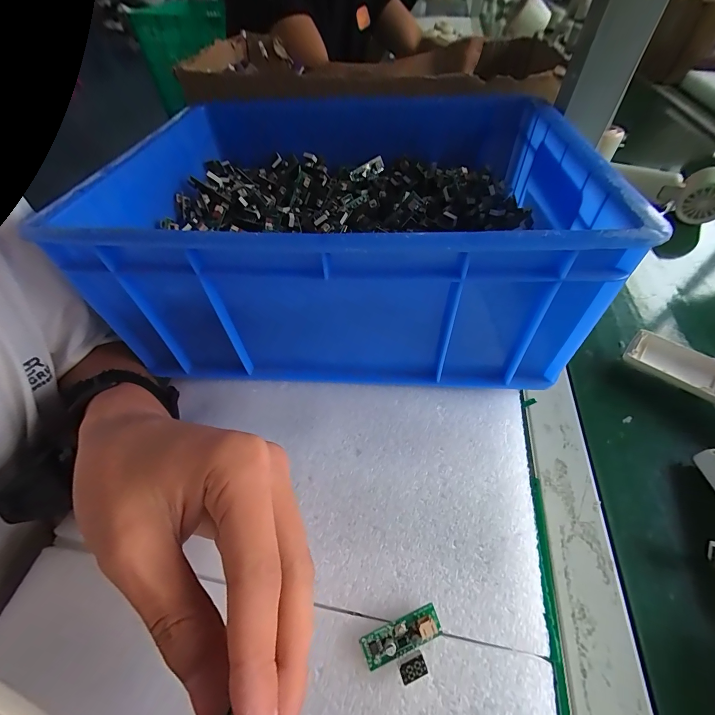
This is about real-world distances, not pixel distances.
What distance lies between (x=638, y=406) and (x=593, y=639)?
193 millimetres

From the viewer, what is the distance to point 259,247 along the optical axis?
17.9 cm

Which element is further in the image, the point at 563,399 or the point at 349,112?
the point at 349,112

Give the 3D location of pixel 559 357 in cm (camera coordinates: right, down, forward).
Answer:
(14.1, 0.1, 23.1)

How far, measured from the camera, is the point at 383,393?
0.254 m

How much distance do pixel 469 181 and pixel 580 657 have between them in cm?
33.7

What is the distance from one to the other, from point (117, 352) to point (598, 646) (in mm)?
395

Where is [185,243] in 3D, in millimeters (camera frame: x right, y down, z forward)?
(-90, -59, 179)

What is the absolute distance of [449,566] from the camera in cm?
17.9

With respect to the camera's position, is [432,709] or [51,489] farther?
[51,489]

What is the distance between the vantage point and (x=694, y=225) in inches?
18.21

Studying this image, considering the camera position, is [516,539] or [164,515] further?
[516,539]

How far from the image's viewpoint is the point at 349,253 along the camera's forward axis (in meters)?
0.172

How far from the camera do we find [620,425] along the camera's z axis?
270mm

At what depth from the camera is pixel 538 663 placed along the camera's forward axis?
0.491 feet

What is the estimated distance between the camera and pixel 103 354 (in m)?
0.287

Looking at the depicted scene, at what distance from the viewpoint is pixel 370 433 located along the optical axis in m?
0.234

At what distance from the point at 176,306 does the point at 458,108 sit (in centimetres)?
30.9

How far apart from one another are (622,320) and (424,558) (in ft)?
1.081

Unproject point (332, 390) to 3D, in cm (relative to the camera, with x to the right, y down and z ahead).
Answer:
(-1.9, 2.6, 26.1)

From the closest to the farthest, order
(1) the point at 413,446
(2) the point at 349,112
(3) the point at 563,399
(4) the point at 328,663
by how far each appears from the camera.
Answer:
(4) the point at 328,663 → (1) the point at 413,446 → (3) the point at 563,399 → (2) the point at 349,112

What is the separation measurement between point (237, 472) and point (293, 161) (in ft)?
1.115

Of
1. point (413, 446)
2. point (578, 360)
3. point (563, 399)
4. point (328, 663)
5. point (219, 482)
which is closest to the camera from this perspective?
point (219, 482)
